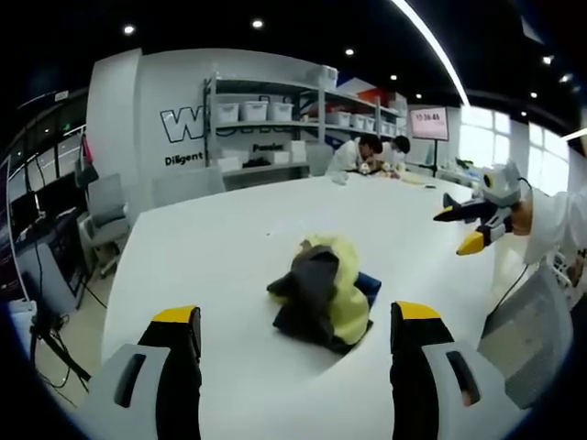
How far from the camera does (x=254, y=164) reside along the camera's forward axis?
2.269m

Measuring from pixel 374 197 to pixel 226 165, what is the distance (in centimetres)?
167.5

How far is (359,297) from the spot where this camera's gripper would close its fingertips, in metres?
0.167

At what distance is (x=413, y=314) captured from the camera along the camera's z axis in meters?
0.081

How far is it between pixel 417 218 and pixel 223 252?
2.268 feet

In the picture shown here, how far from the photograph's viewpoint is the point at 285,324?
0.261 m

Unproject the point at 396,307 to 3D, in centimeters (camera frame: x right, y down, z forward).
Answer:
(5.9, 5.3, 9.7)

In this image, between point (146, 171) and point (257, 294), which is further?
point (146, 171)

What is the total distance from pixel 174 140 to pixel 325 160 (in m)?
1.983

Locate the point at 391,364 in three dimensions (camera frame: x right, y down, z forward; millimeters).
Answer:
(131, 203, 192)

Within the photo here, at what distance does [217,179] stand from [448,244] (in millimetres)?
1164

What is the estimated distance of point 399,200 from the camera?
86.5cm

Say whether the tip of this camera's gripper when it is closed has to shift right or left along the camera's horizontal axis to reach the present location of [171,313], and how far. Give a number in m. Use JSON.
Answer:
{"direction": "left", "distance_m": 0.068}

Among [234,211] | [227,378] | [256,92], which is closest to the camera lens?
[227,378]

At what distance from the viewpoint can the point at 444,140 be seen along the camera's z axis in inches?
55.70

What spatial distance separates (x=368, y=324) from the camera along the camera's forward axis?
268mm

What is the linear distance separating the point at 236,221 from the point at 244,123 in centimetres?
169.1

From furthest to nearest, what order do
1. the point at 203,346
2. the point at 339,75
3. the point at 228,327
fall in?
the point at 339,75 > the point at 228,327 > the point at 203,346

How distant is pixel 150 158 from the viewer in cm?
186.3

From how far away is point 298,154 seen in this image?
8.256ft

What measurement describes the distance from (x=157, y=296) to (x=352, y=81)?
4679 mm

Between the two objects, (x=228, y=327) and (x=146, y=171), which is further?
(x=146, y=171)

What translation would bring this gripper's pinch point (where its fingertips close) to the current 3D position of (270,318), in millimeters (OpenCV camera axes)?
(-43, 112, 163)

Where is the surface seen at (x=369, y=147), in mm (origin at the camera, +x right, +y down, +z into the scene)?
(701, -711, 1731)

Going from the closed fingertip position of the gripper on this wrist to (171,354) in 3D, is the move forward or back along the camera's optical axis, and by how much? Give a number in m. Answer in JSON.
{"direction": "back", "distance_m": 0.073}

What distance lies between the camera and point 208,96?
203.3 cm
